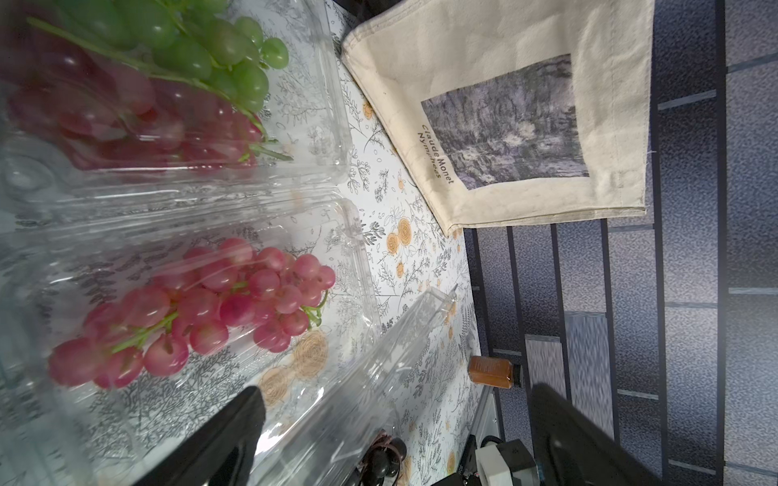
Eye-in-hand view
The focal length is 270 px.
the lid near (142, 115) L/R of the fingertips: Left
tool-frame up/down offset to the lid near (142, 115): Up by 8.0 cm
fingertip approach distance the lid near (142, 115): 6.6 cm
